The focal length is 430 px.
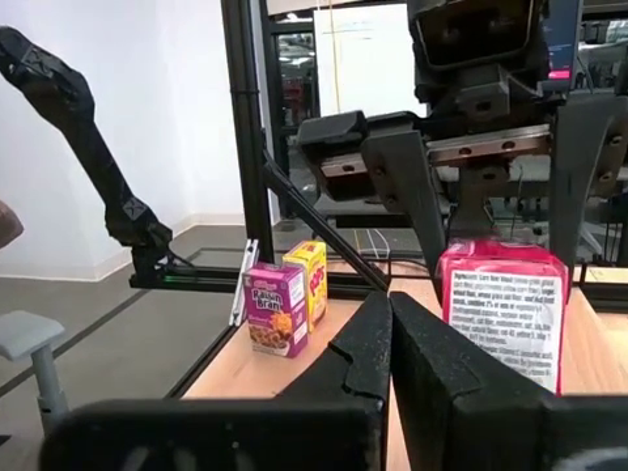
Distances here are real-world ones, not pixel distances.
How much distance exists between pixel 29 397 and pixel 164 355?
0.575m

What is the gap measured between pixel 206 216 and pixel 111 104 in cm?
118.7

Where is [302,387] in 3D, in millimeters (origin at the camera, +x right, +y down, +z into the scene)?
(-1, 22, 60)

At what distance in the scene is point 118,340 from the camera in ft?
7.980

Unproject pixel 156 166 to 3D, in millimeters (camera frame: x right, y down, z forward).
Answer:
(-1269, -558, 3558)

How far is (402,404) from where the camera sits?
0.086 metres

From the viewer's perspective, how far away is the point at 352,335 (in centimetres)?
7.8

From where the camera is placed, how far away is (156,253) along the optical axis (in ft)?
2.845

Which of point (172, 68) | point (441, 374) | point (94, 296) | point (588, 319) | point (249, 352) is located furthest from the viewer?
point (172, 68)

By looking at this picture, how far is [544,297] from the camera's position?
0.143 m

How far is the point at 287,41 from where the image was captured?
135.11 inches

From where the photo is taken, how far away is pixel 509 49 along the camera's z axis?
0.606 ft

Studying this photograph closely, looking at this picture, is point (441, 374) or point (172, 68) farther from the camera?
point (172, 68)

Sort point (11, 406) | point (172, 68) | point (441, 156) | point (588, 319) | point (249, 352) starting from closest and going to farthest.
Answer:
point (441, 156) → point (588, 319) → point (249, 352) → point (11, 406) → point (172, 68)

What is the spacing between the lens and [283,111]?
3.611 meters

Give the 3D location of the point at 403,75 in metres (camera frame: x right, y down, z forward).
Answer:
(0.674, -1.197, 3.112)

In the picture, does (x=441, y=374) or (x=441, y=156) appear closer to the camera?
(x=441, y=374)

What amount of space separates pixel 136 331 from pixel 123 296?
55.7 cm

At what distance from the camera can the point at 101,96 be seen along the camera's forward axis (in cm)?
306.7

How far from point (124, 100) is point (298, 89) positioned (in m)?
1.312

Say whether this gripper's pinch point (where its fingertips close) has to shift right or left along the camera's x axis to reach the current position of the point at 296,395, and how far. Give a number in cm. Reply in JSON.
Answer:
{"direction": "left", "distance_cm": 2.3}

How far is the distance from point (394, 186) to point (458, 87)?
5.6cm

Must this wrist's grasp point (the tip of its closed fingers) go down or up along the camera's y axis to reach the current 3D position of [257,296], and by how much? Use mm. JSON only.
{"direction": "down", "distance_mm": 65}

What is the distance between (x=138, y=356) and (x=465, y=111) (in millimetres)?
2390

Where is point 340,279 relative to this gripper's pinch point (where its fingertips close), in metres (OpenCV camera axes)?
(0.031, 0.062, 0.674)

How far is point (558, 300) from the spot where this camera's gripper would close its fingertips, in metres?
0.073
